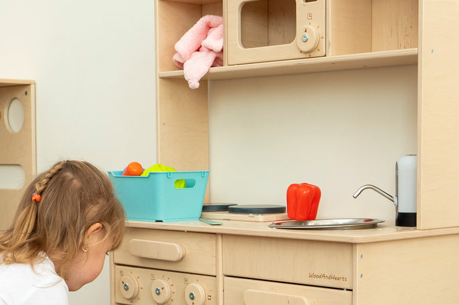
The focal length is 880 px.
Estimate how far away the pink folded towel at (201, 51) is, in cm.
246.7
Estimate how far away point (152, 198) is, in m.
2.38
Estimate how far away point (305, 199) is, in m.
2.18
